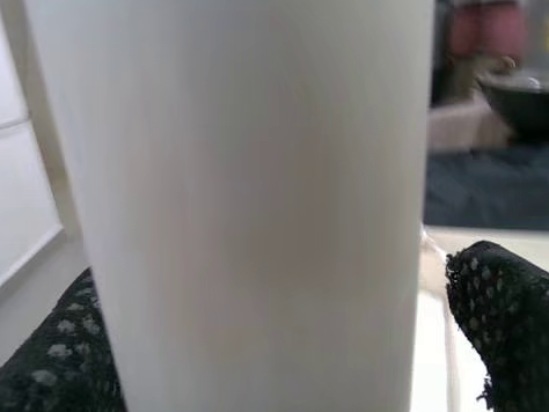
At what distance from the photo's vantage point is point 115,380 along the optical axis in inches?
2.67

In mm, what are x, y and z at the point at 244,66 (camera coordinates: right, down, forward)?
(-3, -13, 44)

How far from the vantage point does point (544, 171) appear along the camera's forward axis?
60.3 cm

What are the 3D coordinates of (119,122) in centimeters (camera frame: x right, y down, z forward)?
(-1.6, -0.9, 4.8)

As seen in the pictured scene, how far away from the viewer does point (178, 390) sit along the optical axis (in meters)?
0.057

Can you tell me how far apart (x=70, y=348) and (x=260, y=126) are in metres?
0.043

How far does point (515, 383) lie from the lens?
7.4cm

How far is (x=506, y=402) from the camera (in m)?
0.076

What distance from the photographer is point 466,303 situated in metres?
0.090

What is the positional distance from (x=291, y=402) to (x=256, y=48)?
40 millimetres

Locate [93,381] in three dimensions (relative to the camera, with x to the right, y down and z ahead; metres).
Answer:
(-0.025, 0.025, 0.064)

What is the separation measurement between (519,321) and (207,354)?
2.05 inches

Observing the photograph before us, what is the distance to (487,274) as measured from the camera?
0.282ft

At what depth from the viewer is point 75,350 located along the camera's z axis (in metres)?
0.064

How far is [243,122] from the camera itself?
0.148 ft

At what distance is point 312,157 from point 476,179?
23.68 inches

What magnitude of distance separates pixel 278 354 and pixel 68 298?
0.039 m
